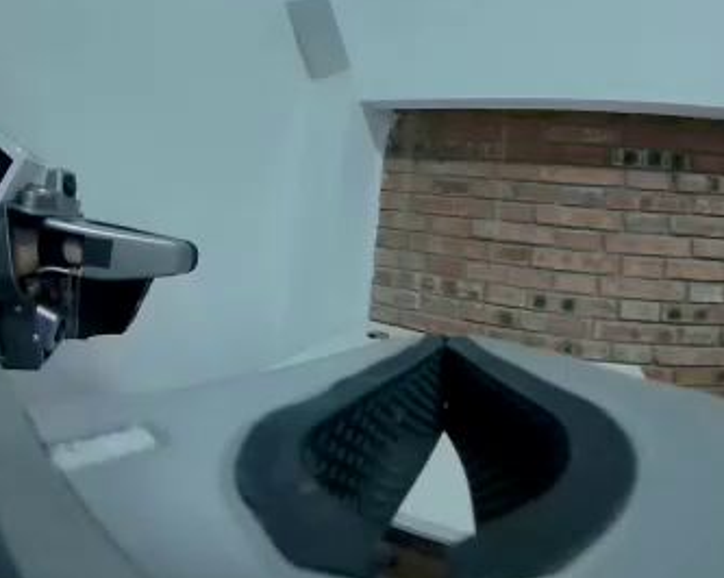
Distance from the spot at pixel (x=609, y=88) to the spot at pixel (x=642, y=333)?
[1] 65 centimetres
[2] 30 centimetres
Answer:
[1] 65 centimetres
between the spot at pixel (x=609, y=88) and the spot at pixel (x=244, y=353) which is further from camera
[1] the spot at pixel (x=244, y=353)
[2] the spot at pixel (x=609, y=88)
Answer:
[1] the spot at pixel (x=244, y=353)
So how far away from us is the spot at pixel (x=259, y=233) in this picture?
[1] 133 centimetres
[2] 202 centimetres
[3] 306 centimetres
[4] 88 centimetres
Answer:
[4] 88 centimetres
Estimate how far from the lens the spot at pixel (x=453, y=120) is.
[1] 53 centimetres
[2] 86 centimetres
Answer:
[2] 86 centimetres
